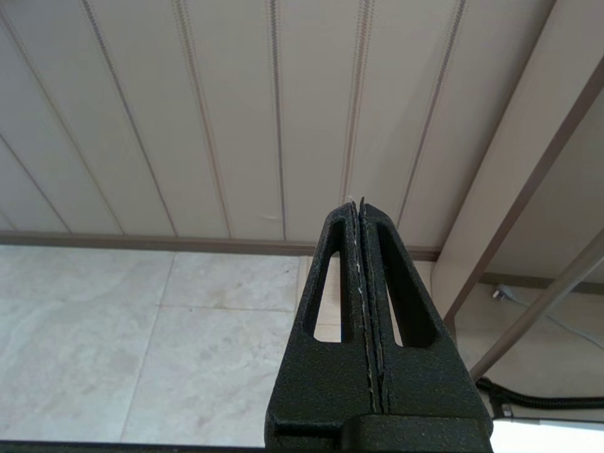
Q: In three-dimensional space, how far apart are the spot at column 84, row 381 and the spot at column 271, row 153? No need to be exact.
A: Best guess: 54 cm.
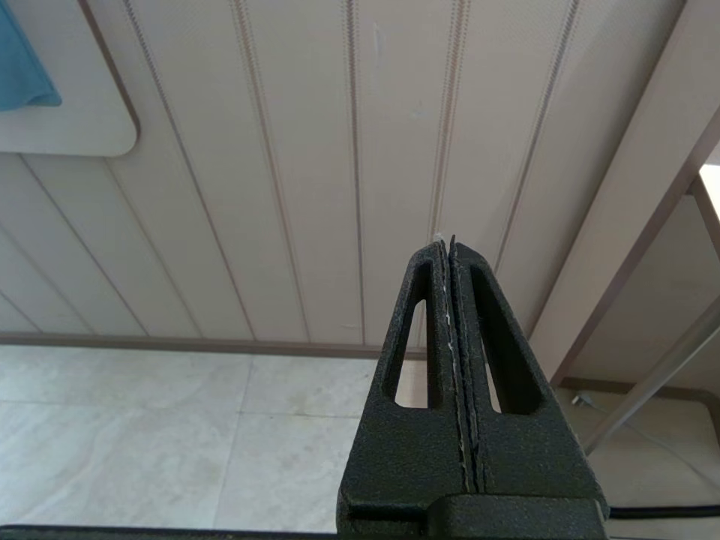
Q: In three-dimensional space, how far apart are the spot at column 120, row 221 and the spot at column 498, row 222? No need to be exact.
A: Best guess: 61 cm.
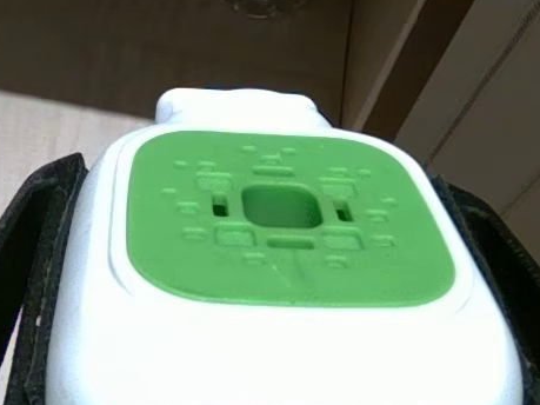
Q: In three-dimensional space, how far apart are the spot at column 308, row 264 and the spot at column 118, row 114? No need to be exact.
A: Best guess: 35 cm.
